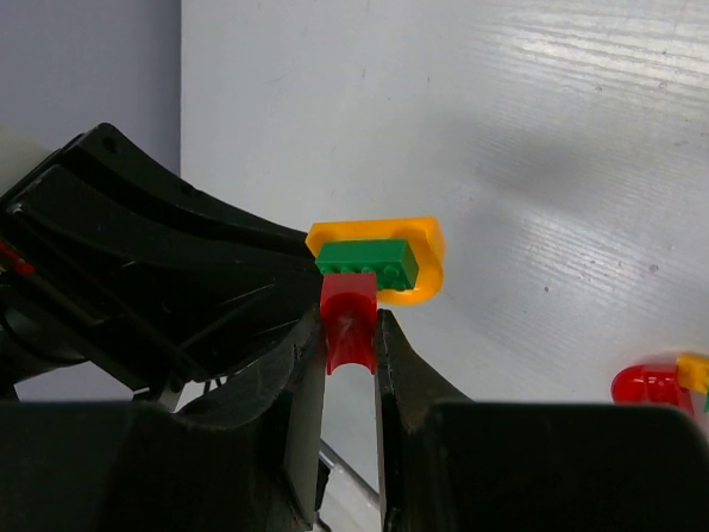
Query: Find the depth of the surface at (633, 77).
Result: 0.236 meters.
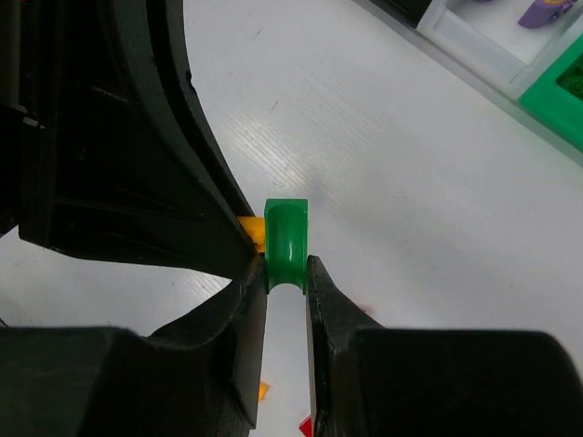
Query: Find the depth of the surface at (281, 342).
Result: 0.039 meters.
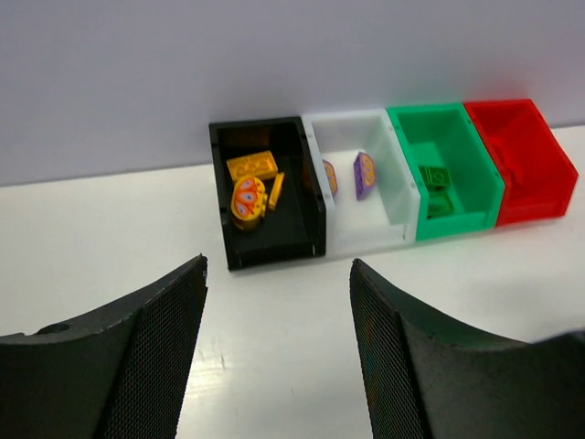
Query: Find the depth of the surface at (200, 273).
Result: 0.139 meters.
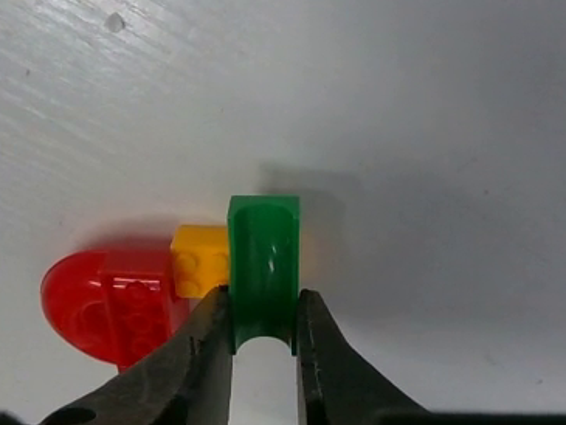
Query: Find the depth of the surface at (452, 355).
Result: 0.175 meters.
